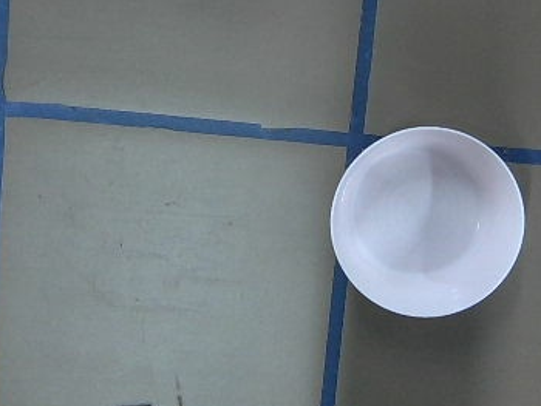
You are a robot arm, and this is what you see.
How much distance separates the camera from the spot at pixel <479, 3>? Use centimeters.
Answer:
44.6
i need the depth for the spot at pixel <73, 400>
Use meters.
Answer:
0.523
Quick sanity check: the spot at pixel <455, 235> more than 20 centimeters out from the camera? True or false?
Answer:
true
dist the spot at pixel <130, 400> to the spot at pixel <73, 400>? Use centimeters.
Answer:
4.1
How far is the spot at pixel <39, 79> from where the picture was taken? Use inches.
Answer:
18.8
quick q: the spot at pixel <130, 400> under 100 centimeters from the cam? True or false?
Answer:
true
